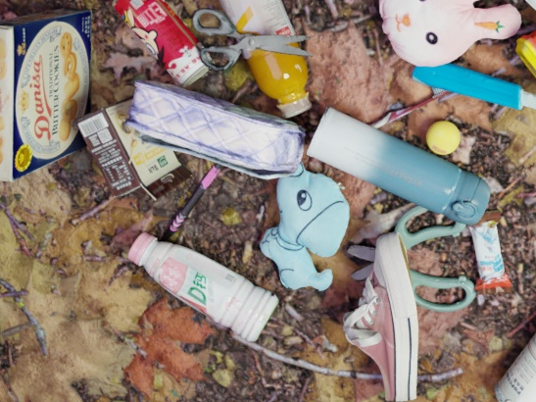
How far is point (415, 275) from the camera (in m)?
1.11
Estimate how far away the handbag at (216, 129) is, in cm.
106.2
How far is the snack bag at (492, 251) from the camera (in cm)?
109.8
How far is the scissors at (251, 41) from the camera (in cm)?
102.8
